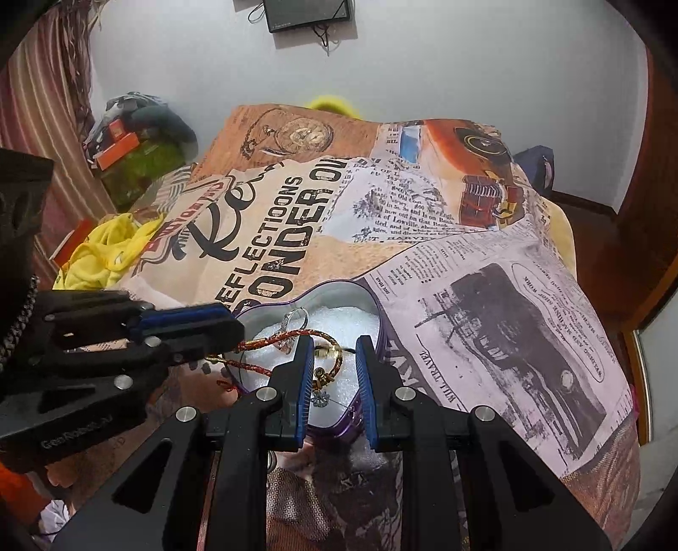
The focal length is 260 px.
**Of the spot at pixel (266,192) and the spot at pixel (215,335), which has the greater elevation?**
spot at pixel (215,335)

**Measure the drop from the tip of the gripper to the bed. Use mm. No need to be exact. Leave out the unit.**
37

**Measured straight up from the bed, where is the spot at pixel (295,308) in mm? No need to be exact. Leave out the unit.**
28

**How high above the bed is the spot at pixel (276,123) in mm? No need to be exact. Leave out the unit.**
59

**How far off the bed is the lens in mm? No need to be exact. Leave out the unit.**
153

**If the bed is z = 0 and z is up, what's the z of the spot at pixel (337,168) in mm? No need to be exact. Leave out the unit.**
23

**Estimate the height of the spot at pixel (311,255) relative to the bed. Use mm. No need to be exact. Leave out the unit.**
0

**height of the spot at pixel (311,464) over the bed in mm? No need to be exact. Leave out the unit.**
0

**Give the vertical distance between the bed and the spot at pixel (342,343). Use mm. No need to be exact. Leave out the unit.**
22

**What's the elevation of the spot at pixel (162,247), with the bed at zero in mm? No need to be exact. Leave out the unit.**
26

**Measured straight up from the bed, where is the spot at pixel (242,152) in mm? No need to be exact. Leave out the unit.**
22

